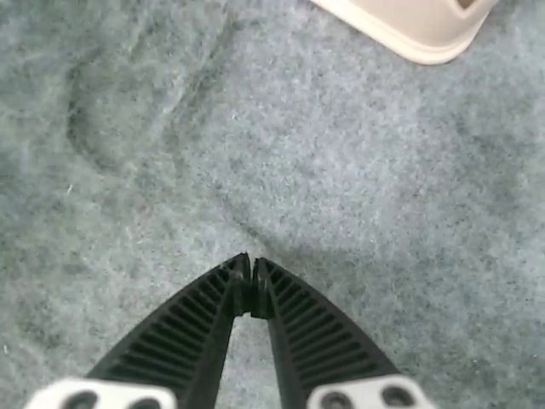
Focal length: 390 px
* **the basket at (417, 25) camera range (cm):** 13.4
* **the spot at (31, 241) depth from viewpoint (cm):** 13.9
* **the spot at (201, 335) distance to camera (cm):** 9.4
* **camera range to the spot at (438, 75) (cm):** 14.6
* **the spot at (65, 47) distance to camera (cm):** 14.6
